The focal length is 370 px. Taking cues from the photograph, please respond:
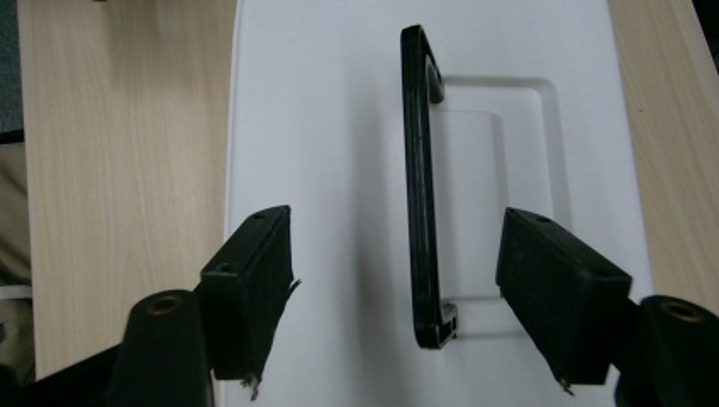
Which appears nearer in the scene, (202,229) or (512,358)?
(512,358)

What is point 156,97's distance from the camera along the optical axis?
0.299m

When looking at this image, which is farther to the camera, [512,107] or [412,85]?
[512,107]

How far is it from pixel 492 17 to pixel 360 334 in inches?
5.78

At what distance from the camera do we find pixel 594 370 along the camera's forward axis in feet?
0.238

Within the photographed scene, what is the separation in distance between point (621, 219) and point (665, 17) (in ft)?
1.056

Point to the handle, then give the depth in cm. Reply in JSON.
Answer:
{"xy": [421, 195], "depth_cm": 10.8}

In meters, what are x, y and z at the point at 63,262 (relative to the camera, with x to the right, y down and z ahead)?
(-0.220, 0.044, 0.272)

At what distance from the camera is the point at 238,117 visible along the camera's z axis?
0.153 m

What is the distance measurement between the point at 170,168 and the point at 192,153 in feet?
0.068

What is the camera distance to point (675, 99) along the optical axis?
1.095ft

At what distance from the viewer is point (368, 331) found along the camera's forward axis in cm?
13.8

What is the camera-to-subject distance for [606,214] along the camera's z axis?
0.500ft

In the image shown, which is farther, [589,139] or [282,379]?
[589,139]

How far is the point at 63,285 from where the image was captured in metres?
0.269

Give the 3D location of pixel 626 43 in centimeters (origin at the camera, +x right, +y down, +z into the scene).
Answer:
(24.8, -14.8, 33.9)

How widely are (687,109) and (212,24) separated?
1.411ft

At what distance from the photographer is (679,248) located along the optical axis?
0.312m
